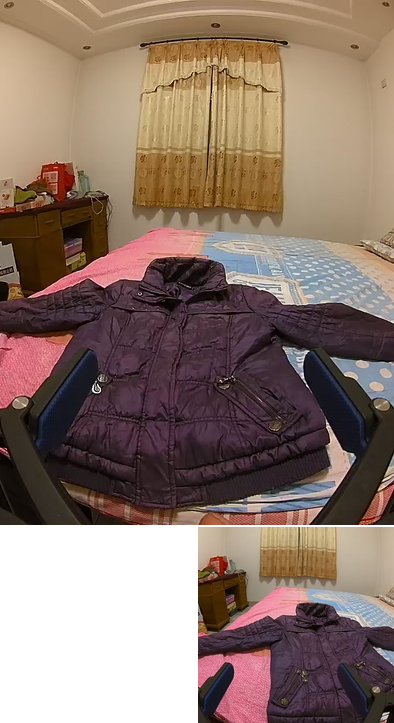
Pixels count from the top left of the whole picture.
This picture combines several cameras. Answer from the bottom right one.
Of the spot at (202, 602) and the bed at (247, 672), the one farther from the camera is the spot at (202, 602).
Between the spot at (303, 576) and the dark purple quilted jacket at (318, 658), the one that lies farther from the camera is the spot at (303, 576).
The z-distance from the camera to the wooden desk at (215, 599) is 135 cm.
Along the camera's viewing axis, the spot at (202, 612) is 136 cm out.
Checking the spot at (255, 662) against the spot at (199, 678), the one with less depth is the spot at (199, 678).
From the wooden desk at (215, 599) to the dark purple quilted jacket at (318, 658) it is 155 cm.
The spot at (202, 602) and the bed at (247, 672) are 156 cm apart.
